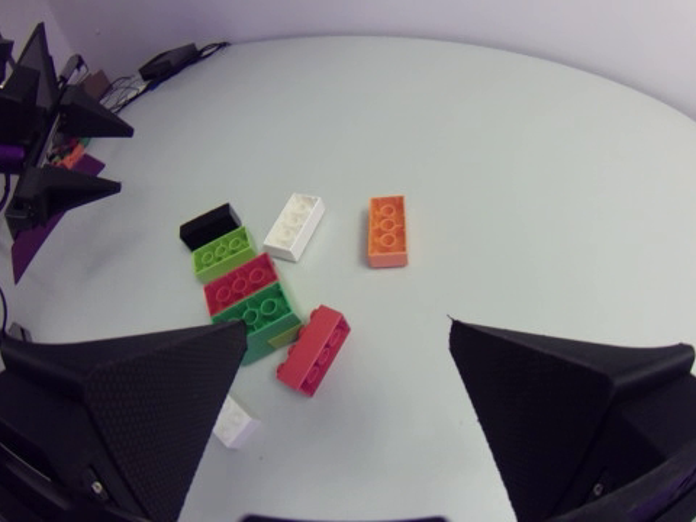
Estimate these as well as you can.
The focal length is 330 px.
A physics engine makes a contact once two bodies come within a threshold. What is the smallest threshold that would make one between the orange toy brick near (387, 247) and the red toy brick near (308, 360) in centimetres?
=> ~6 centimetres
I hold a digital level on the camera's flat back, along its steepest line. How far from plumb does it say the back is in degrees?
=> ~55 deg
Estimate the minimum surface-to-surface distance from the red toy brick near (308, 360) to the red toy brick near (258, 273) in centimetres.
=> ~5 centimetres
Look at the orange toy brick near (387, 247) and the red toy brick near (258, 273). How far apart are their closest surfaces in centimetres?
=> ~7 centimetres
